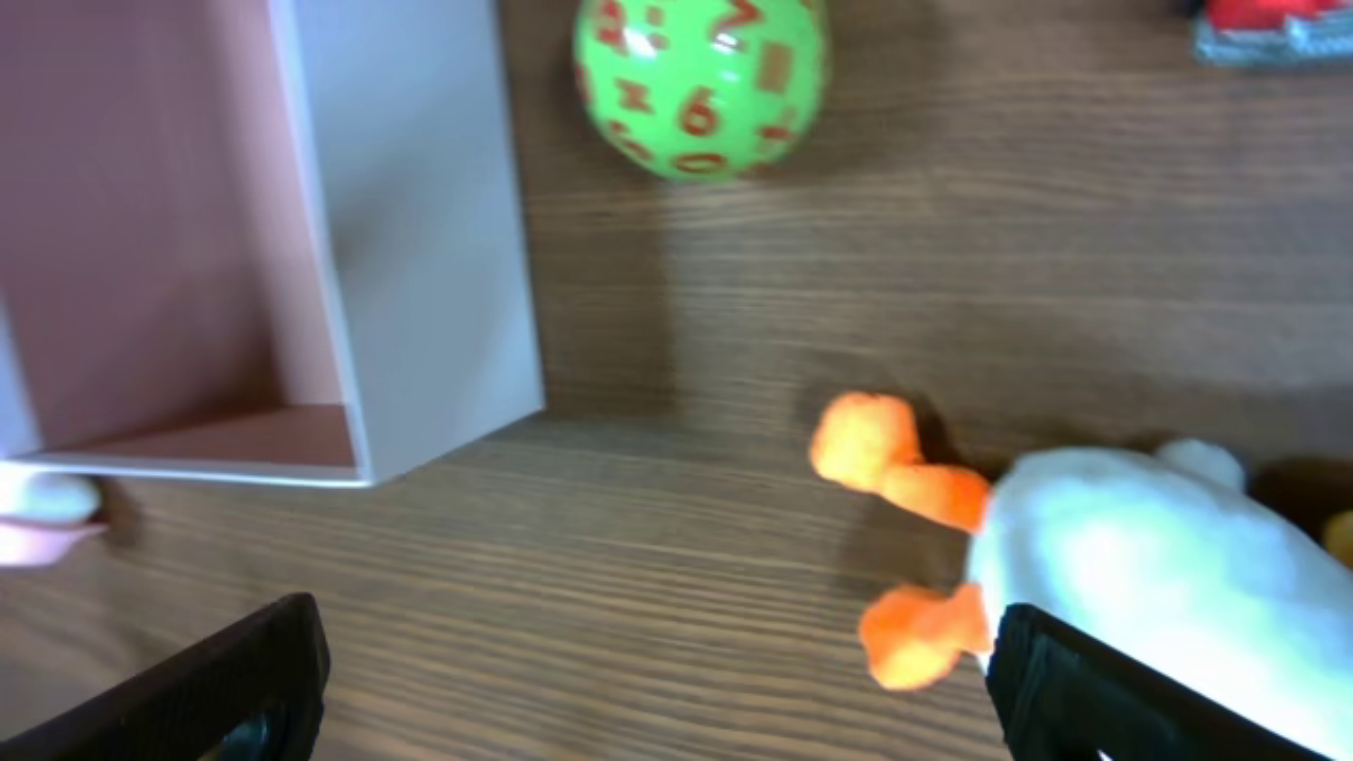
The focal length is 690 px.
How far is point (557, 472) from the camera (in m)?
0.271
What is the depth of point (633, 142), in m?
0.177
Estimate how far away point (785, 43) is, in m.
0.159
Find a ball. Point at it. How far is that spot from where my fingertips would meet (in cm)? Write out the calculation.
Where the fingertips would meet: at (668, 629), depth ≈ 9.5 cm
Ball: at (698, 87), depth ≈ 15.9 cm
Ahead = object depth − fingertip depth = 15.9 − 9.5 = 6.4 cm
Right of the fingertips ≈ 0.7 cm
Down from the fingertips ≈ -10.2 cm
Total distance = √(ahead² + right² + down²) = √(6.4² + 0.7² + (-10.2)²) = 12.1 cm
